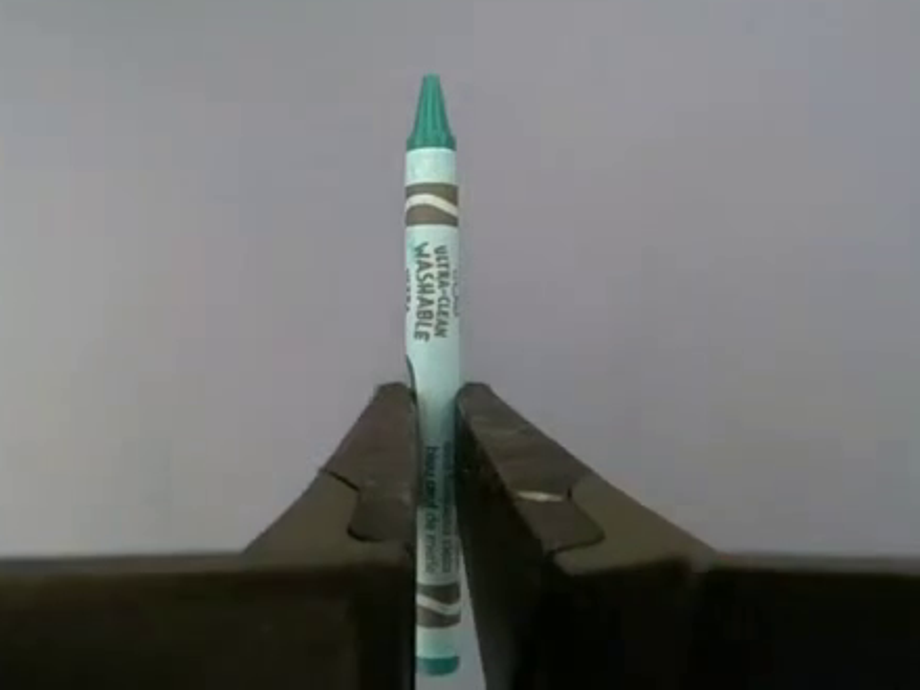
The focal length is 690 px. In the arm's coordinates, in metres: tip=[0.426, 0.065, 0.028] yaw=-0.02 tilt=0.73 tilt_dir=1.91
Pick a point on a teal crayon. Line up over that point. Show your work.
Teal crayon: at (430, 250)
Where the gripper would land: (470, 447)
Error right in the image ≈ 0.001 m
Error up in the image ≈ 0.025 m
Image right, in the arm's axes = (cos(yaw), sin(yaw)) = (cos(-0.02), sin(-0.02)) = (1.000, -0.020)
Image up, in the arm's axes = (-sin(yaw), cos(yaw)) = (0.020, 1.000)
Move = error right × image right + error up × image up = 0.001 × (1.000, -0.020) + 0.025 × (0.020, 1.000) = (0.002, 0.025) m
New position = tip + move = (0.426, 0.065) + (0.002, 0.025) = (0.428, 0.090) m
Distance to move = √(0.002² + 0.025²) = 0.025 m
Already lined up (within 0.02 m)? 0.025 ≥ 0.02, so no
